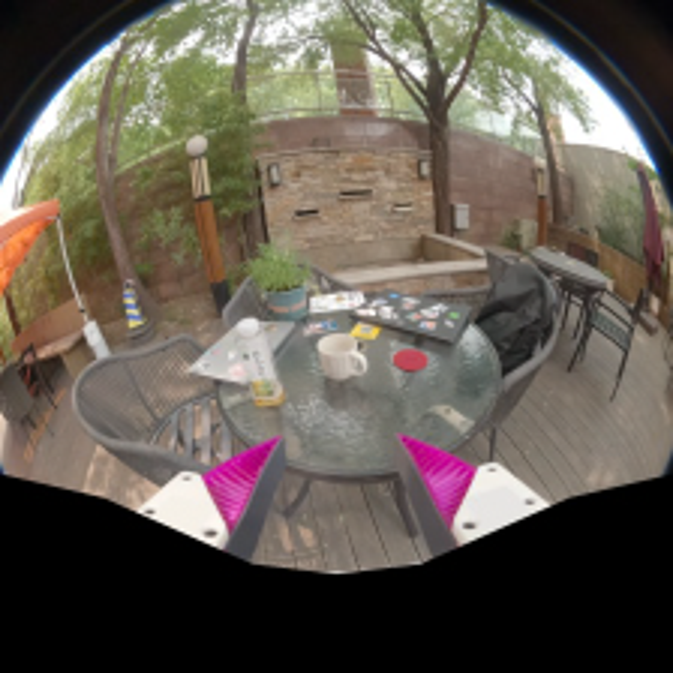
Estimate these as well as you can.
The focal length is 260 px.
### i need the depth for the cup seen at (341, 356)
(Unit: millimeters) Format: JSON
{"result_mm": 585}

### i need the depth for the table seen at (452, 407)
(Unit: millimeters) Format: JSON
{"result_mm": 519}

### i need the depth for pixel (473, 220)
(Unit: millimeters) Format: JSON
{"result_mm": 3566}

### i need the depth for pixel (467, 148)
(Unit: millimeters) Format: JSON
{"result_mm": 2940}

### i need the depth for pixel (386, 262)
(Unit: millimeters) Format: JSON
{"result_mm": 3775}

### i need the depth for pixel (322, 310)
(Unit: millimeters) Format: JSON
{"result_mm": 931}

